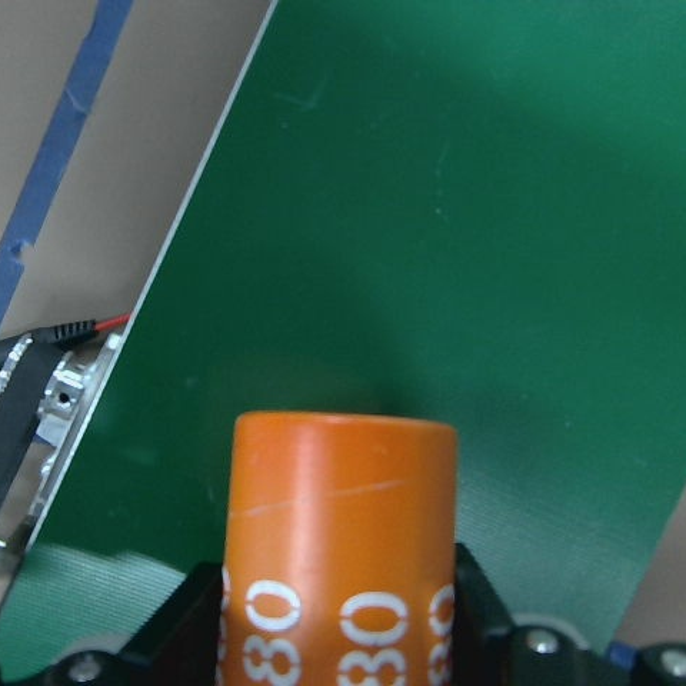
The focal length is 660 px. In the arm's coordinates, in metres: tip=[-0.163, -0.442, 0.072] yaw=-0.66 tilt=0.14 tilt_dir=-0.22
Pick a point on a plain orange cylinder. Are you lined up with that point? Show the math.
Plain orange cylinder: pixel (339, 572)
Where the gripper would land: (322, 583)
Error right in the image ≈ -0.004 m
Error up in the image ≈ 0.018 m
Image right, in the arm's axes = (cos(yaw), sin(yaw)) = (cos(-0.66), sin(-0.66)) = (0.790, -0.613)
Image up, in the arm's axes = (-sin(yaw), cos(yaw)) = (0.613, 0.790)
Move = error right × image right + error up × image up = -0.004 × (0.790, -0.613) + 0.018 × (0.613, 0.790) = (0.008, 0.017) m
Goal = tip + move = (-0.163, -0.442) + (0.008, 0.017) = (-0.155, -0.425) m
Distance to move = √(0.008² + 0.017²) = 0.019 m
Lined up (within 0.02 m)? 0.019 < 0.02, so yes
